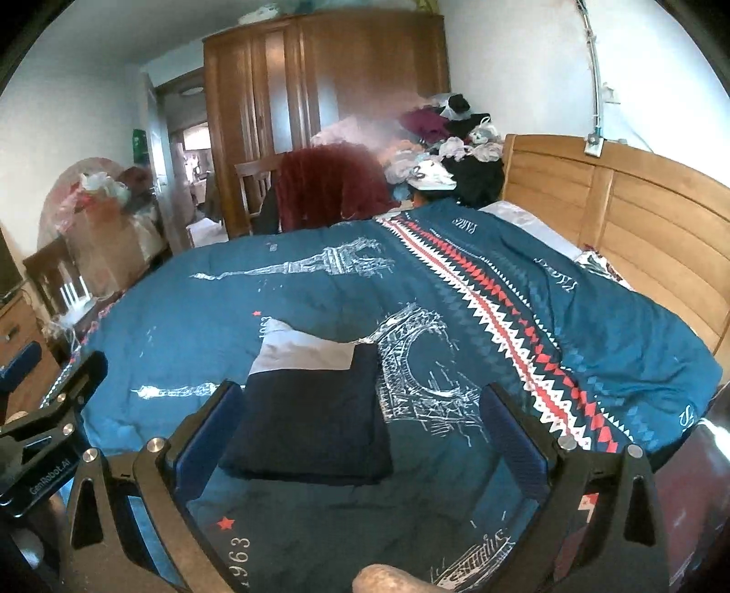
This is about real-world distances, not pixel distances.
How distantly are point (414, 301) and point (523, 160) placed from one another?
105.0 centimetres

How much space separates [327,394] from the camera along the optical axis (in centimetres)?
47.4

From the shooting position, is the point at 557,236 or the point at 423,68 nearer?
the point at 557,236

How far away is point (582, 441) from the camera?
312 mm

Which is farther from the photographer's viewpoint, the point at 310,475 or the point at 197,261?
the point at 197,261

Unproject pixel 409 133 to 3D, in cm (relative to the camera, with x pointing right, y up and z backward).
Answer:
(29.0, 106.6, -150.8)

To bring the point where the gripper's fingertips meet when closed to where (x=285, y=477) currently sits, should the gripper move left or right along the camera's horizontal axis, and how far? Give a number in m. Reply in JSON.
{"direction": "left", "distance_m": 0.119}

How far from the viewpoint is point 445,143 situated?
4.574 ft

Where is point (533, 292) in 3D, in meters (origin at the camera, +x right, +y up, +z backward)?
(0.421, 0.028, -0.601)

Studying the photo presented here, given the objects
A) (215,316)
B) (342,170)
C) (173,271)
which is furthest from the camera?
(342,170)

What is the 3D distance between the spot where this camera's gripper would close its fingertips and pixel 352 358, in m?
0.440

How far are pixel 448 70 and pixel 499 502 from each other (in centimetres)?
254.8

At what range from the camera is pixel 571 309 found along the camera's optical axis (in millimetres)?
505

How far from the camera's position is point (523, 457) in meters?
0.067

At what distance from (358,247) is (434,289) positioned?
0.441m

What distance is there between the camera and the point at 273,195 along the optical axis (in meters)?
1.614

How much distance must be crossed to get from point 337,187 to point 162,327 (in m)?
1.166

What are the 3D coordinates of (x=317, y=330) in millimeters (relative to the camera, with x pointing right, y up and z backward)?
(-109, -65, -662)

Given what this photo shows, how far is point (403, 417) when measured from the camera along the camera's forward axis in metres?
0.452

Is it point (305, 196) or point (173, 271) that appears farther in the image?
point (305, 196)

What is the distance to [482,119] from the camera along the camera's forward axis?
1.321 metres

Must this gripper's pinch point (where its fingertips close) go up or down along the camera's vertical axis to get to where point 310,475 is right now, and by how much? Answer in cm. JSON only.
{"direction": "down", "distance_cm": 22.0}

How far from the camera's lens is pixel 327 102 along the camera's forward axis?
165.4 cm

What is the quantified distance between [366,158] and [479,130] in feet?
2.275

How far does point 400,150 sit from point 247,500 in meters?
1.764

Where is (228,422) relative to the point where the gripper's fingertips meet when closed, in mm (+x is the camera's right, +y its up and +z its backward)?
(-51, -7, 41)

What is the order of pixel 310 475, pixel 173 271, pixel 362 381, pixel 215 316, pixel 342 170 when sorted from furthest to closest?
pixel 342 170 > pixel 173 271 > pixel 215 316 > pixel 362 381 > pixel 310 475
